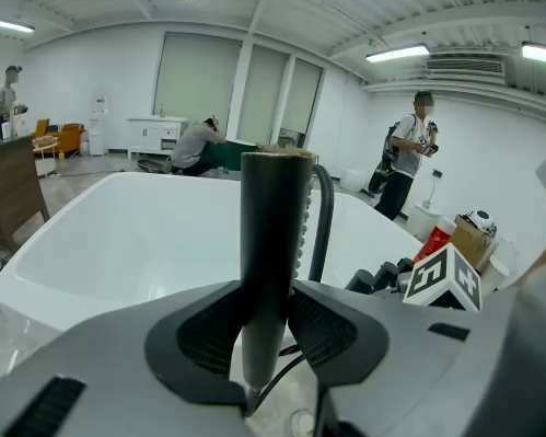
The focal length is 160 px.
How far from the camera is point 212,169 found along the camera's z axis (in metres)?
2.744

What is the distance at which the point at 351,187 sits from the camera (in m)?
3.588

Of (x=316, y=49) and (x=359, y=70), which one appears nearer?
(x=316, y=49)

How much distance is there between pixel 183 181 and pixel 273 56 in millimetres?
3621

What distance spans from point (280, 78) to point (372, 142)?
2.617m

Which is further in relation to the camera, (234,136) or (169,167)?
(234,136)

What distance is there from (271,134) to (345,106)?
6.286 feet

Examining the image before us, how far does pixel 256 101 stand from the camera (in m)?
2.928

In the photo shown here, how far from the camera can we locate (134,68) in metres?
1.745

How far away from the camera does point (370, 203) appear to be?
322.9 centimetres

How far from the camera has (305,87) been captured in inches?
117.44

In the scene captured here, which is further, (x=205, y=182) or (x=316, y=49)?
(x=316, y=49)

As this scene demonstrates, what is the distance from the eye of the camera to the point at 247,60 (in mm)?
2372

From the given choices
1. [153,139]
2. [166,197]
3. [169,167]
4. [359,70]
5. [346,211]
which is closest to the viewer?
[166,197]

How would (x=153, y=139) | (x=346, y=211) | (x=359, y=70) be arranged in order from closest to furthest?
(x=346, y=211) → (x=153, y=139) → (x=359, y=70)

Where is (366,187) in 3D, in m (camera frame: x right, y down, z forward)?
(2.286, -0.710, 3.748)

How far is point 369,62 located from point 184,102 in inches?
154.34

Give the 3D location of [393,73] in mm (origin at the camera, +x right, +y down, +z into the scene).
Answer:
(2673, -3000, 2353)

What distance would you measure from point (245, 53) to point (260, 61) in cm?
36.6

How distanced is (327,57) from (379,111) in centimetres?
174.9

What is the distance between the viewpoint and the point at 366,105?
3.308 metres

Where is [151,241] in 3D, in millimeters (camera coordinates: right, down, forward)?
(-624, 133, 738)

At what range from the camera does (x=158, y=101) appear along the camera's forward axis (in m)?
2.324
